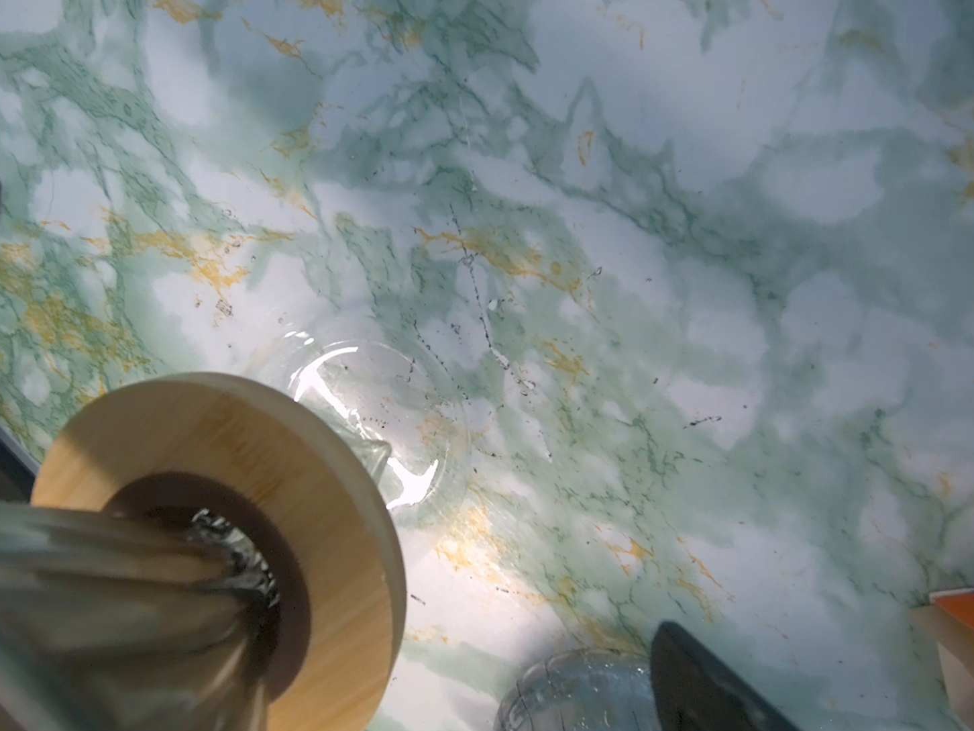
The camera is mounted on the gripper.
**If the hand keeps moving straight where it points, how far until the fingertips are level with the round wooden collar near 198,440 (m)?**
0.025

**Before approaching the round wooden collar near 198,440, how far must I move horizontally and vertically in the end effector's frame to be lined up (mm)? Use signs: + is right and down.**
[-51, -33]

